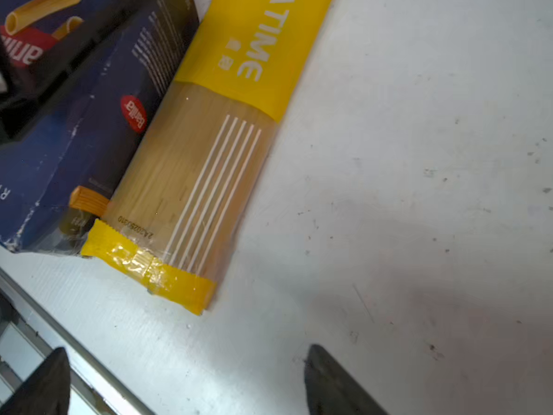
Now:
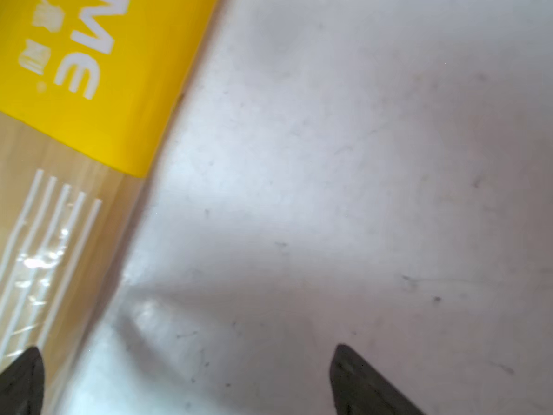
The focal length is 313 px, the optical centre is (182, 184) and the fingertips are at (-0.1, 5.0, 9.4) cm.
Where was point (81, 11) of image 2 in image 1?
[251, 43]
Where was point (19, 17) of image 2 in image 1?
[218, 45]
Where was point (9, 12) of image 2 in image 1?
[213, 43]
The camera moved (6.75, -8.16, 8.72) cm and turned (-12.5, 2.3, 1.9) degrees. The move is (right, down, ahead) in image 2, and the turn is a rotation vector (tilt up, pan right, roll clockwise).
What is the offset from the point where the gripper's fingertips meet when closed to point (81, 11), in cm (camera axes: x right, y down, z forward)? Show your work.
Match in image 1: (251, 43)
Lens distortion: small
With the camera's turn undone = (251, 43) rotated by (12.5, -2.3, -1.9) degrees = (240, -50)
Shift in x = 240 - 81 = 159 px
Pixels from centre = 240 - 182 = 58 px
Depth = (focal length · move right - pixels from centre · move ahead) / shift = (313 · 6.75 - 58 · 8.72) / 159 = (2112.75 - 505.76) / 159 = 1606.99 / 159 = 10.1 cm
Right of the camera ≈ -3.3 cm
Down from the camera ≈ -5.2 cm
From the fingertips = (right, down, depth) - fingertips = (-3.3, -5.2, 10.1) - (-0.1, 5.0, 9.4) = (-3.2, -10.2, 0.7) cm
Between the fingers? no
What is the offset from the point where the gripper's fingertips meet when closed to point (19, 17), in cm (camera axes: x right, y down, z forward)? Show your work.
Match in image 1: (218, 45)
Lens distortion: small
With the camera's turn undone = (218, 45) rotated by (12.5, -2.3, -1.9) degrees = (203, -47)
Shift in x = 203 - 19 = 184 px
Pixels from centre = 203 - 182 = 21 px
Depth = (focal length · move right - pixels from centre · move ahead) / shift = (313 · 6.75 - 21 · 8.72) / 184 = (2112.75 - 183.12) / 184 = 1929.63 / 184 = 10.5 cm
Right of the camera ≈ -5.5 cm
Down from the camera ≈ -5.2 cm
From the fingertips = (right, down, depth) - fingertips = (-5.5, -5.2, 10.5) - (-0.1, 5.0, 9.4) = (-5.4, -10.2, 1.1) cm
Between the fingers? no
